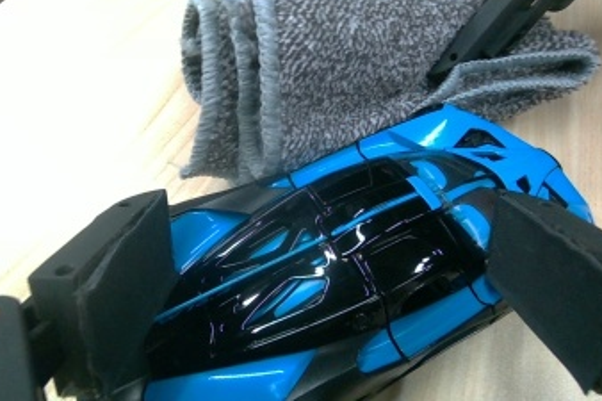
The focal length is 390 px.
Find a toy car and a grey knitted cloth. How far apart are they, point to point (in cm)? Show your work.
Toy car: pixel (332, 286), depth: about 8.2 cm
Grey knitted cloth: pixel (314, 47), depth: about 11.4 cm
Offset across the image: about 6.2 cm
Depth offset = 11.4 - 8.2 = 3.2 cm
Distance = sqrt(offset across the image^2 + depth offset^2) = sqrt(6.2^2 + 3.2^2) = 7.0 cm
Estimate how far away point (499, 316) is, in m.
0.108
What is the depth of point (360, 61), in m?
0.124
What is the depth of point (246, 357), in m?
0.077
